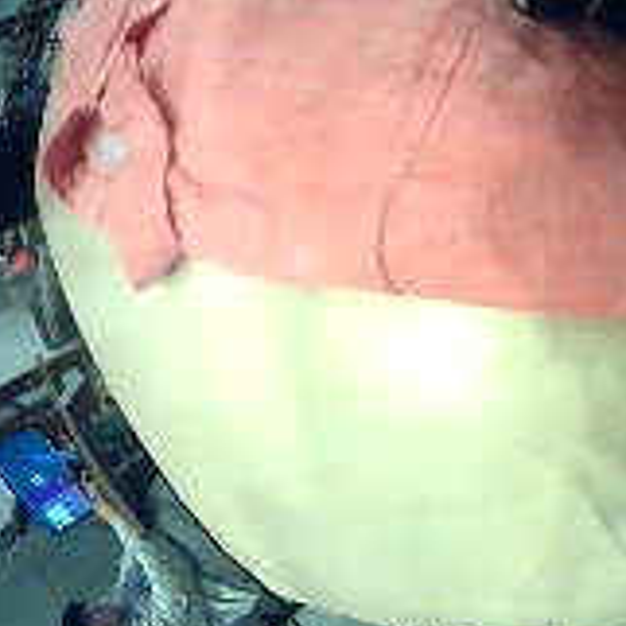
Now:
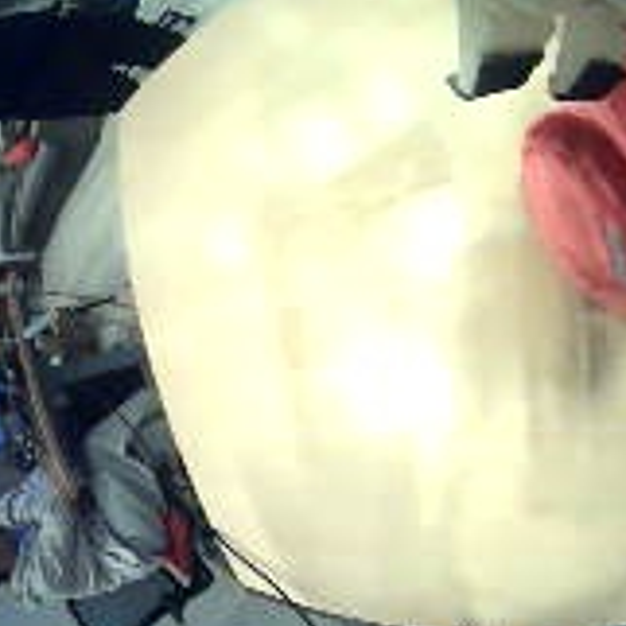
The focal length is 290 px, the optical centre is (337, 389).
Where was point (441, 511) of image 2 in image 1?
[322, 434]
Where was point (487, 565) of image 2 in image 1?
[460, 528]
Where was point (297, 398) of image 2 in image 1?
[150, 344]
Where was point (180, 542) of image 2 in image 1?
hidden
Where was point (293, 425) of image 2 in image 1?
[163, 378]
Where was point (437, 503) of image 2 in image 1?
[308, 421]
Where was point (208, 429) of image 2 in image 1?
[143, 420]
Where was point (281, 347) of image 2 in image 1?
[124, 298]
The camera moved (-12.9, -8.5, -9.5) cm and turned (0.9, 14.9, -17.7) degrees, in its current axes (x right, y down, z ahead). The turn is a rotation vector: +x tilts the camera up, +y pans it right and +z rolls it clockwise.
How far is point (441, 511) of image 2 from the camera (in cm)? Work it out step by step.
Same point in image 1: (322, 434)
Lens distortion: too large to triangulate
Depth ≈ 21.7 cm
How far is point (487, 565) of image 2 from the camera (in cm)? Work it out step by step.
Same point in image 1: (460, 528)
Lens distortion: too large to triangulate
Depth ≈ 21.2 cm
